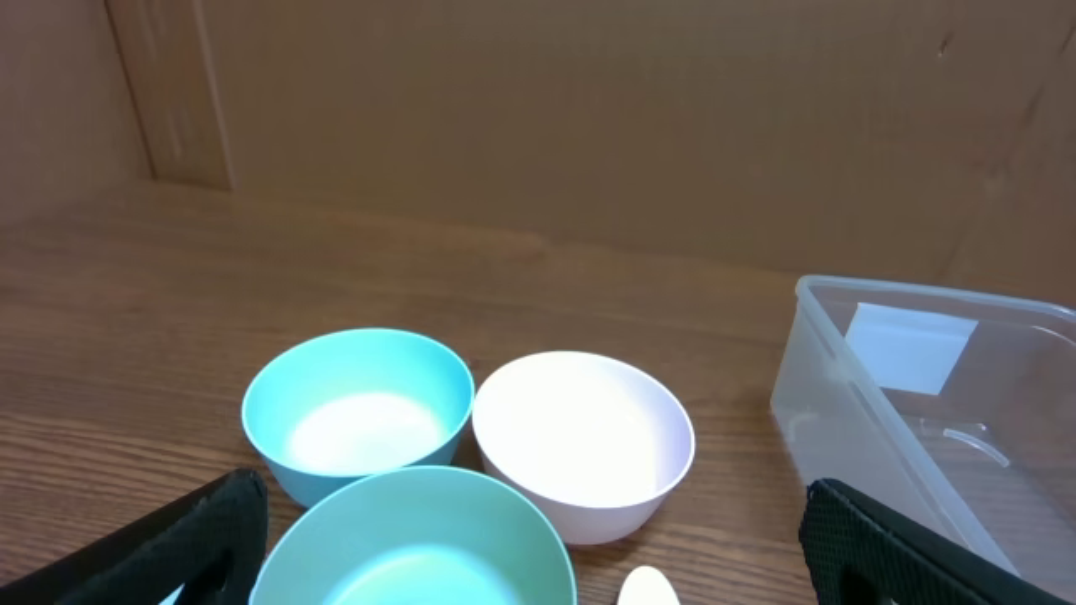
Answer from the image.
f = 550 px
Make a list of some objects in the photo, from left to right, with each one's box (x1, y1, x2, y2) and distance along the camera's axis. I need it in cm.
1. light blue bowl: [242, 328, 474, 508], 33.9 cm
2. mint green bowl: [251, 466, 577, 605], 25.5 cm
3. white bowl: [472, 351, 696, 544], 33.9 cm
4. clear plastic bin: [772, 276, 1076, 602], 38.9 cm

